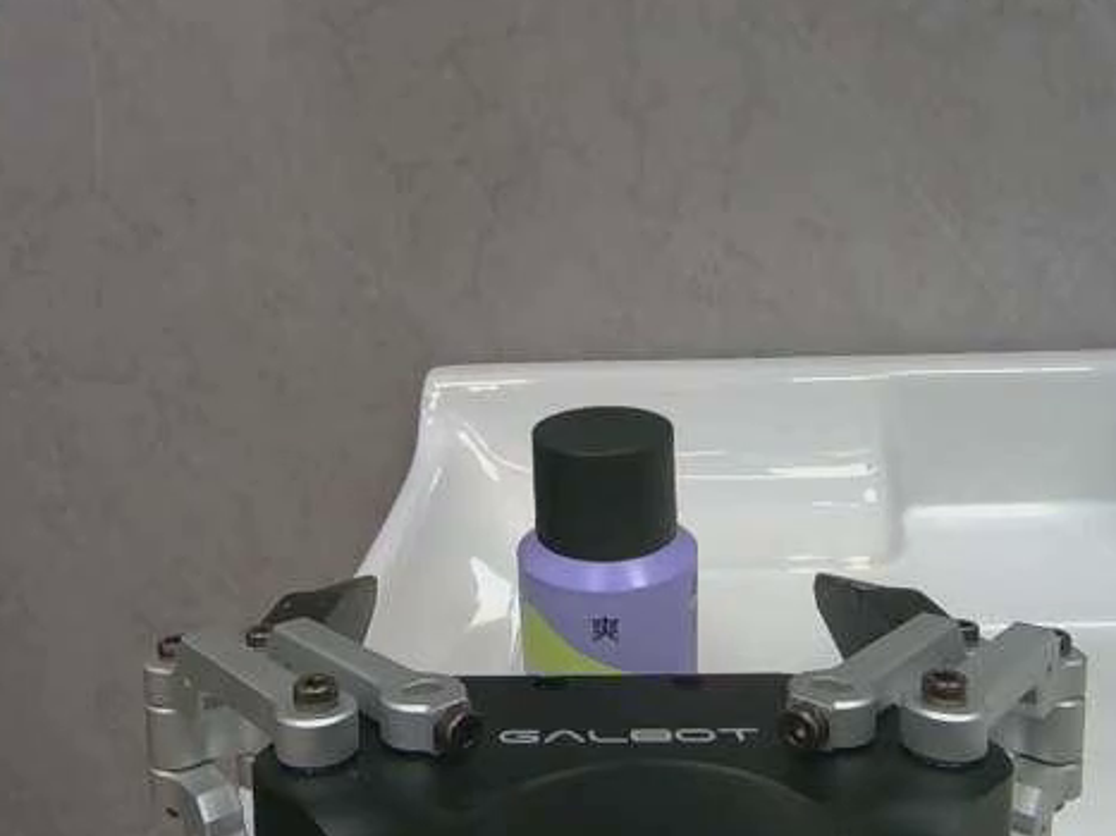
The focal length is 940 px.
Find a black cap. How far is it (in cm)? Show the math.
Position in the image: (605, 490)
Edge pixels: (600, 406), (608, 559)
Apparent span = √((608 − 600)² + (559 − 406)²) = 153 px
Physical span ≈ 3.8 cm
Distance = focal length × physical span ÷ apparent span = 940 × 3.8 ÷ 153 = 23.3 cm
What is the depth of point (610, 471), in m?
0.215
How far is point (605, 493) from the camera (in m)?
0.215
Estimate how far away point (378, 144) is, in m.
0.438
